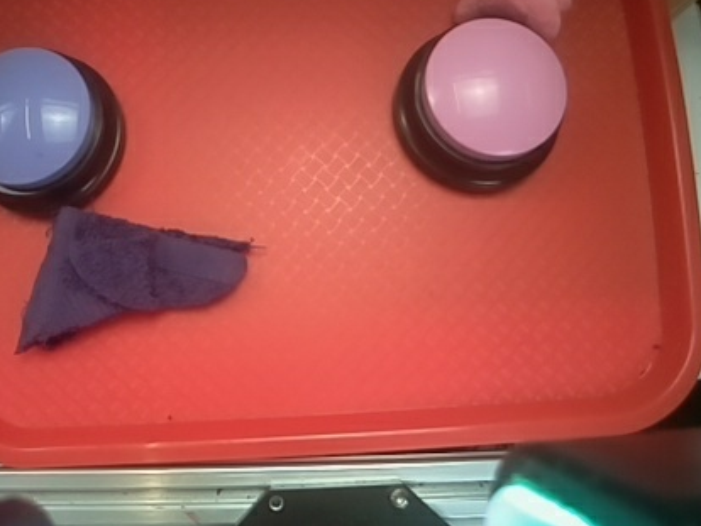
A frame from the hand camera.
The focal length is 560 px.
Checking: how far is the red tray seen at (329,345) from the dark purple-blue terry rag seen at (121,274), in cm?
As the crow flies, the red tray seen at (329,345) to the dark purple-blue terry rag seen at (121,274) is 10.9 cm.
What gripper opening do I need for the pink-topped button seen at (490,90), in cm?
A gripper closing on the pink-topped button seen at (490,90) needs an opening of about 6.9 cm.
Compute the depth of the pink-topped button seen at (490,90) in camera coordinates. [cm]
In camera coordinates, the pink-topped button seen at (490,90) has a depth of 25.6 cm.
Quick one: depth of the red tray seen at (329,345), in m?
The red tray seen at (329,345) appears at a camera distance of 0.287 m.
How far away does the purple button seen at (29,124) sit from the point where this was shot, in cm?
The distance between the lens and the purple button seen at (29,124) is 25.9 cm.
